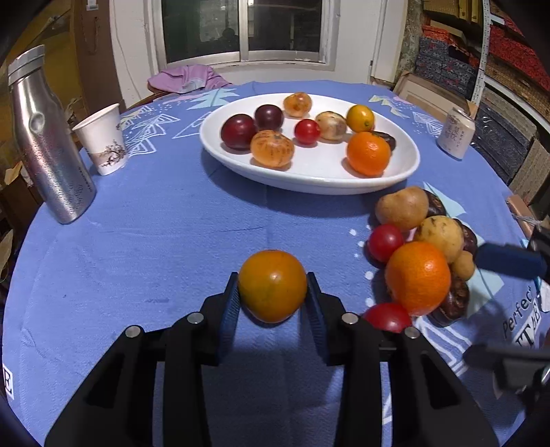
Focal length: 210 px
**If the red cherry tomato near [386, 238] should be pushed away from the orange near [272, 276], do the fingers go on its right or left side in the camera image? Answer in JSON.**
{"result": "left"}

**Would the orange near [272, 276] have to move rightward in the image to sit directly above or below the red cherry tomato near [386, 238]? Answer in JSON.**
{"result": "yes"}

